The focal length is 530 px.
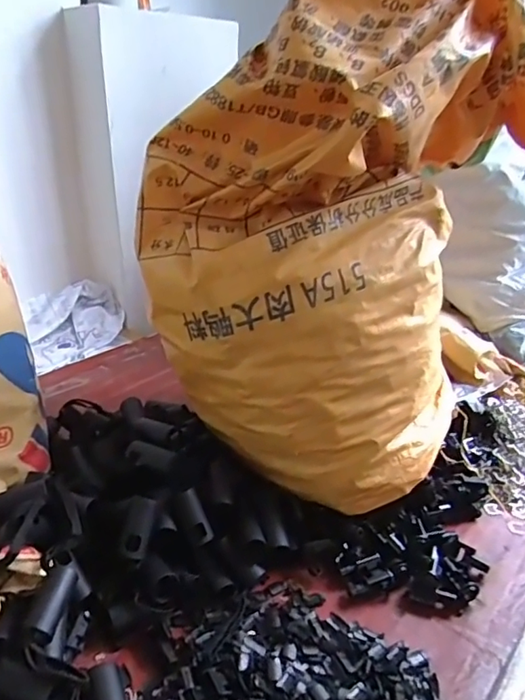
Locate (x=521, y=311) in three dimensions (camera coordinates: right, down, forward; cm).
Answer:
(49.0, -7.2, 99.9)

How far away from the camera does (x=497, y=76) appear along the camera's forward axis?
566 millimetres

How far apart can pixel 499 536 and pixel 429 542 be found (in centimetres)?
12.4

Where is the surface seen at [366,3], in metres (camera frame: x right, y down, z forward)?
(0.104, -0.347, 0.527)

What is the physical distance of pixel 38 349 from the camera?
3.860 ft

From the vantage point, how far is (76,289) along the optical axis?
127.0cm

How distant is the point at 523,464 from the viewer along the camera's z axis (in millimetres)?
791

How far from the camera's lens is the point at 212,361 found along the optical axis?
0.622m

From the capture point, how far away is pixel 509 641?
566 millimetres

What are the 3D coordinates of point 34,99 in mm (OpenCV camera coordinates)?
(-492, -540, 1153)

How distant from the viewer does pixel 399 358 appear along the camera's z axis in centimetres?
62.6

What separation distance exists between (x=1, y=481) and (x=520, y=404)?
78.8 centimetres

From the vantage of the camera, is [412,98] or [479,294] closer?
[412,98]

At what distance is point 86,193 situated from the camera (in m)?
1.276

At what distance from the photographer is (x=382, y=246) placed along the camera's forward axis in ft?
1.978

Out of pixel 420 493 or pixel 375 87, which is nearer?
pixel 375 87

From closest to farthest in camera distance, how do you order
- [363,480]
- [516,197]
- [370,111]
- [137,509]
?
[370,111] → [137,509] → [363,480] → [516,197]

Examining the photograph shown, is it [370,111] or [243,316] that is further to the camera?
[243,316]

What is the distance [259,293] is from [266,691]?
37.9cm

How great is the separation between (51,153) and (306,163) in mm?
913

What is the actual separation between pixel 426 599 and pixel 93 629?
0.357m

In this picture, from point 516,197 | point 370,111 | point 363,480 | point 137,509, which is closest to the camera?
point 370,111

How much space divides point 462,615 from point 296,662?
20.2cm
